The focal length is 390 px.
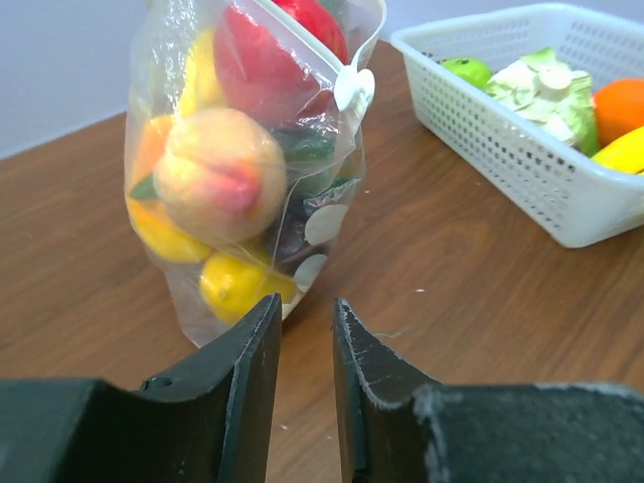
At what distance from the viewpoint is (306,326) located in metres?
0.310

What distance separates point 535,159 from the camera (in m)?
0.319

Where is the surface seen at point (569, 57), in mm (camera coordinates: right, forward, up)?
(315, 507, 244)

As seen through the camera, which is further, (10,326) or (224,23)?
(10,326)

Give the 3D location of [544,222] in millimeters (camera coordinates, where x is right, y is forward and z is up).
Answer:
(195, 352, 20)

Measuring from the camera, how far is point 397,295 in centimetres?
32.6

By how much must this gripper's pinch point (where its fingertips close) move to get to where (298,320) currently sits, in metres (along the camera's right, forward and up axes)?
(-0.016, 0.166, -0.036)

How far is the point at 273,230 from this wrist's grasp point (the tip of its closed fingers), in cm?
8.2

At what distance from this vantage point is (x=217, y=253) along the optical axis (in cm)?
24.3

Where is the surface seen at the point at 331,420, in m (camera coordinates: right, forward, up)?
(0.002, 0.257, -0.115)

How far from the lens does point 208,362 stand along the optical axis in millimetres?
87

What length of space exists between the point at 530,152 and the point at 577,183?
0.050 metres

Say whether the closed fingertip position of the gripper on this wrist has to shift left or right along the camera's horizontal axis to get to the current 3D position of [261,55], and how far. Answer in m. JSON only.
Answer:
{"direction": "left", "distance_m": 0.023}

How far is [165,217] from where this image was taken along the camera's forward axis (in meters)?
0.235

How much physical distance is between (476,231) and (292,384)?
0.728ft

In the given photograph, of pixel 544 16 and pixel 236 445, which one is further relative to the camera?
pixel 544 16

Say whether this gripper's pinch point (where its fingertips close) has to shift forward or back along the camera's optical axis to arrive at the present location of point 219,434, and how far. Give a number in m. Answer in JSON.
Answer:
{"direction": "back", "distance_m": 0.084}

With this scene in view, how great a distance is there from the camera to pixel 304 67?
166 millimetres

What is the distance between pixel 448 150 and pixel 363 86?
13.83 inches

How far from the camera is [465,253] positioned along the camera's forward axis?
35.4 centimetres

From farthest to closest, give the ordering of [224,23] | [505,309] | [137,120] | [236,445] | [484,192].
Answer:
[484,192] → [505,309] → [137,120] → [224,23] → [236,445]

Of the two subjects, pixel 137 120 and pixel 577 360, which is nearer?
pixel 137 120

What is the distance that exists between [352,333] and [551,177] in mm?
276

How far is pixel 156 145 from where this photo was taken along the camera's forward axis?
0.733 ft

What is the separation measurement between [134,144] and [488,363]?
0.920ft

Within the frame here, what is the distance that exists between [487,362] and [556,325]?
0.067m

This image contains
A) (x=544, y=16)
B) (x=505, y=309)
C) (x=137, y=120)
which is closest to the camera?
(x=137, y=120)
